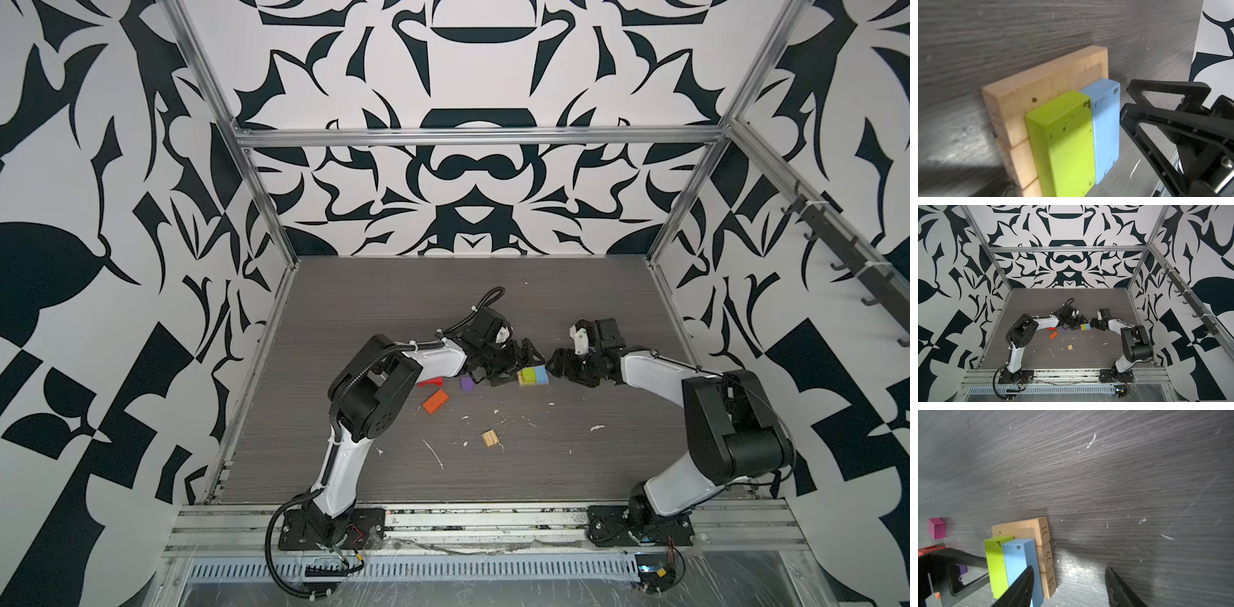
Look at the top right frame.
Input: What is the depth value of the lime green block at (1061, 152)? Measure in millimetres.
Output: 89 mm.
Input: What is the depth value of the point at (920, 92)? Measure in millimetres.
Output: 72 mm.
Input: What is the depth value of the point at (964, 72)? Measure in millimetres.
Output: 79 mm.
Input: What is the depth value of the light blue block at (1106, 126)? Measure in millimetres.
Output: 113 mm.
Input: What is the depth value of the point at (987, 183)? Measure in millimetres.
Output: 101 mm.
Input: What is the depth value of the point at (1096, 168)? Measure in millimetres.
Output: 117 mm.
